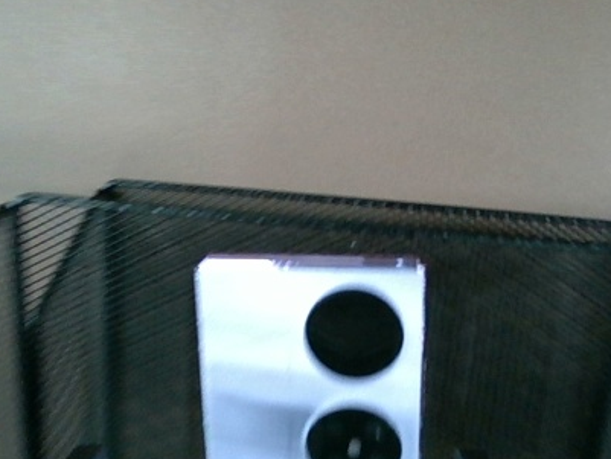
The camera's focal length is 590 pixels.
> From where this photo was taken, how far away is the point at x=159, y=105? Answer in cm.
roughly 27.2 cm
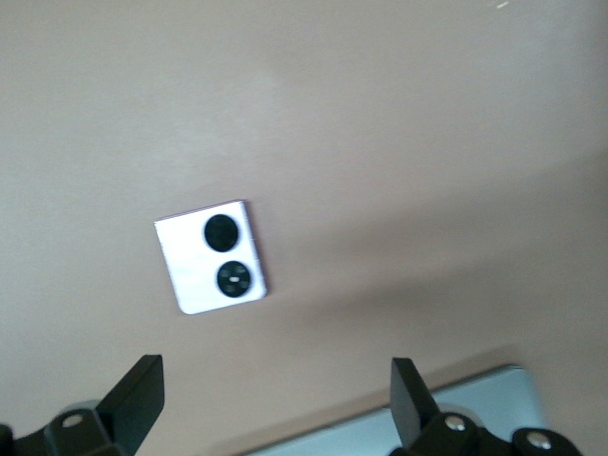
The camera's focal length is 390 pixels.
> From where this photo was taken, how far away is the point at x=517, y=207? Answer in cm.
roughly 32.6 cm
